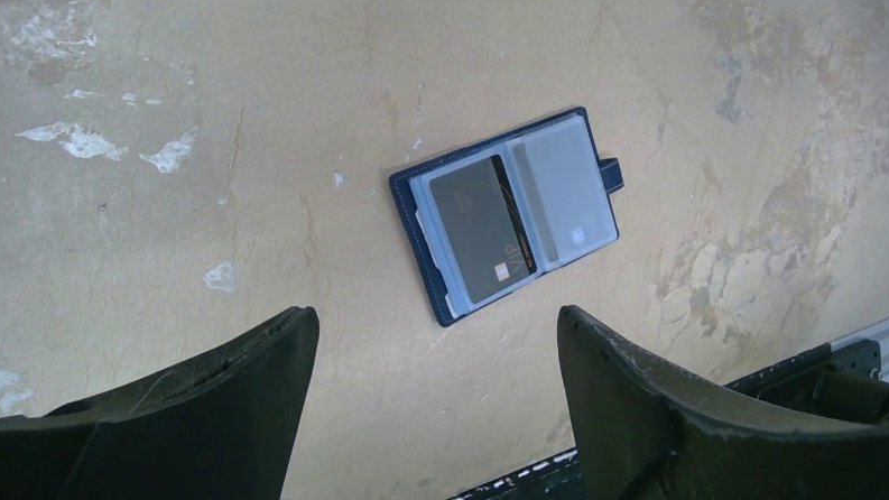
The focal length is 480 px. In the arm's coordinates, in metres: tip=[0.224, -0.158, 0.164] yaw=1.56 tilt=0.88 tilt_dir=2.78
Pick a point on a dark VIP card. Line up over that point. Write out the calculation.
Dark VIP card: at (472, 192)
Going straight down, the gripper lands at: (345, 271)
Error right in the picture ≈ 0.078 m
Error up in the picture ≈ 0.050 m
Picture right, in the arm's axes = (cos(yaw), sin(yaw)) = (cos(1.56), sin(1.56)) = (0.011, 1.000)
Picture up, in the arm's axes = (-sin(yaw), cos(yaw)) = (-1.000, 0.011)
Move = error right × picture right + error up × picture up = 0.078 × (0.011, 1.000) + 0.050 × (-1.000, 0.011) = (-0.049, 0.079) m
Goal = tip + move = (0.224, -0.158) + (-0.049, 0.079) = (0.175, -0.079) m
Distance to move = √((-0.049)² + 0.079²) = 0.093 m
Lined up before moving (within 0.02 m)? 0.093 ≥ 0.02, so no
